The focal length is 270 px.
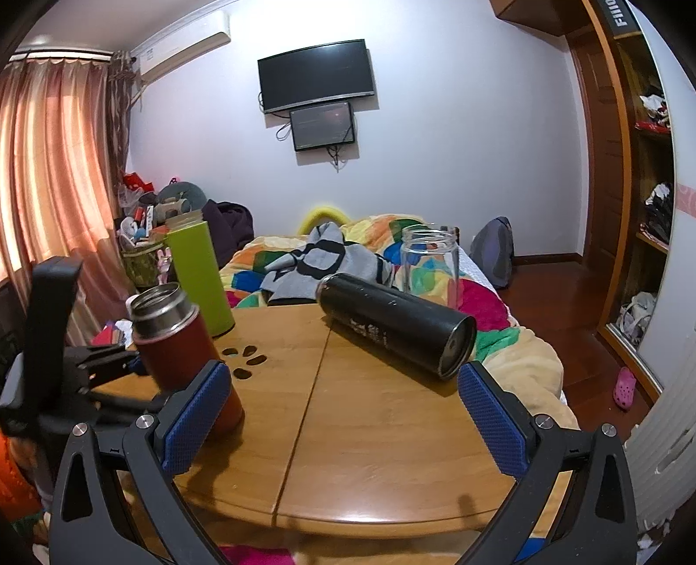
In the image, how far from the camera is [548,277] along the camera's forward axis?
168.4 centimetres

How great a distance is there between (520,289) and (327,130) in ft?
5.432

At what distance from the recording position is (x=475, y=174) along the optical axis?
164.2 centimetres

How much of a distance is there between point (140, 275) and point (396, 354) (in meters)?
2.066

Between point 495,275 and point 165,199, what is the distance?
8.010ft

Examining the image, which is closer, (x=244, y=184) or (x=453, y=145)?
(x=453, y=145)

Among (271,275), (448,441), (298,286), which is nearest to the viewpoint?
(448,441)

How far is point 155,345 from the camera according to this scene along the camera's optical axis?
0.139 meters

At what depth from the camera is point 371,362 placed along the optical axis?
0.278 metres

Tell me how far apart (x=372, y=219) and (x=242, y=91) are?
4.737ft

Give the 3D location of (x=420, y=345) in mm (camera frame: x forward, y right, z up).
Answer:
(225, 64, -55)

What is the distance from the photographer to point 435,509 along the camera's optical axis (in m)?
0.121

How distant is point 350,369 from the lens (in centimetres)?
27.3

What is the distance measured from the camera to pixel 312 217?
6.085 feet

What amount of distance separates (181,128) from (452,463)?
2412 millimetres

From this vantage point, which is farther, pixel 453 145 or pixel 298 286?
pixel 453 145

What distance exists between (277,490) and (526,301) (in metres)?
1.759

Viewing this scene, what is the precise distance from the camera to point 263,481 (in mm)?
151

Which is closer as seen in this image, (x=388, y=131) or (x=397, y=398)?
(x=397, y=398)

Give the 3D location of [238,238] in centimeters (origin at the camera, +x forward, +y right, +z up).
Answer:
(108.2, -46.7, 19.2)

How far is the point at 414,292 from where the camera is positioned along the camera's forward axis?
0.305 meters

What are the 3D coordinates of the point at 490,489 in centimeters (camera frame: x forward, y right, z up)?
(12.3, 9.7, -13.8)

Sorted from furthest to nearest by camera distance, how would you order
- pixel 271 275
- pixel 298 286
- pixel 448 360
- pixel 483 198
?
pixel 483 198 → pixel 271 275 → pixel 298 286 → pixel 448 360
